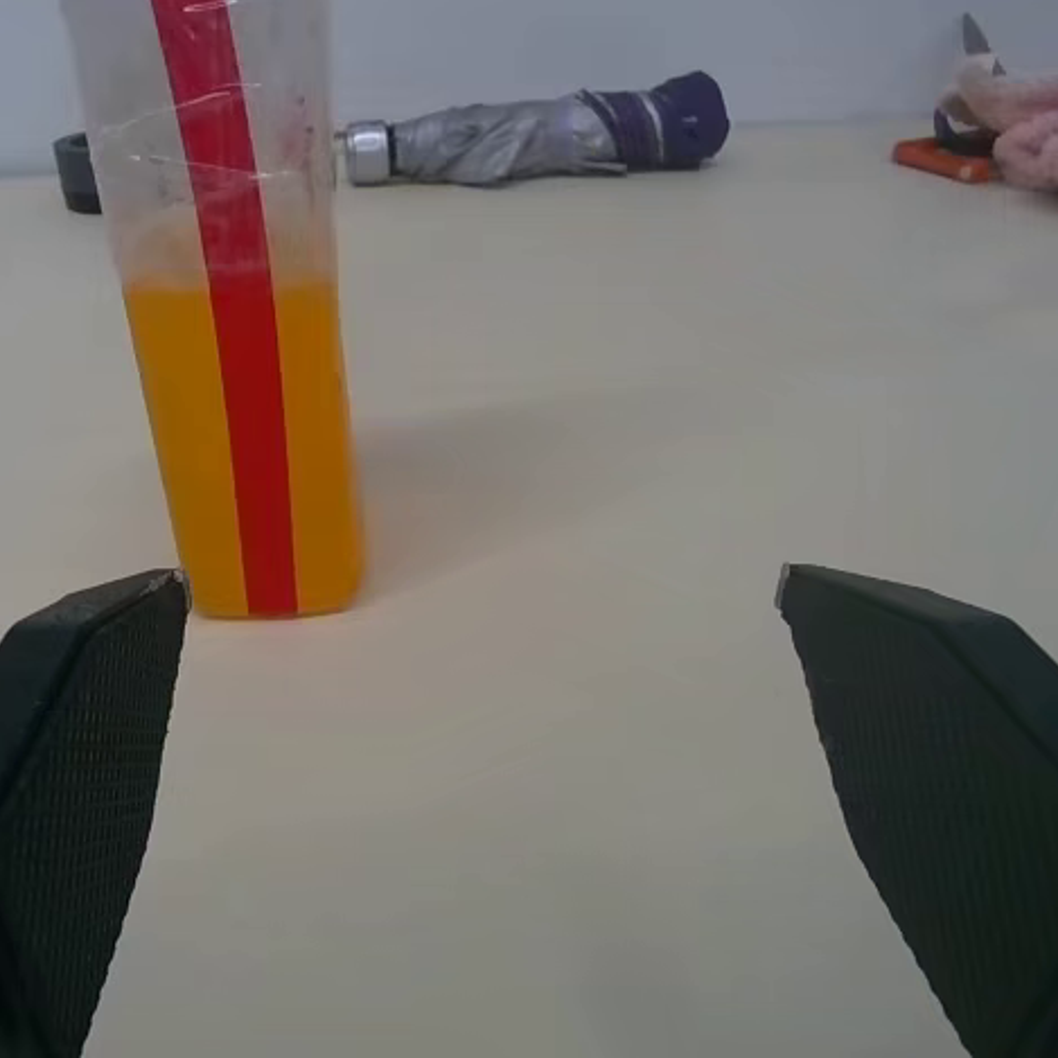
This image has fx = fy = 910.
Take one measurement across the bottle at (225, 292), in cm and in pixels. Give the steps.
Actual size ≈ 4.2 cm
Endpoints: (124, 299), (336, 285)
Size in the image = √((336 − 124)² + (299 − 285)²) = 212 px
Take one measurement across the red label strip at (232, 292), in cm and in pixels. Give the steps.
Actual size ≈ 1.2 cm
Endpoints: (211, 296), (271, 286)
Size in the image = √((271 − 211)² + (296 − 286)²) = 61 px
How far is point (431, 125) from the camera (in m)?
0.539
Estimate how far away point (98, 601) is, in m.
0.086
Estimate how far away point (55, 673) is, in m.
0.071
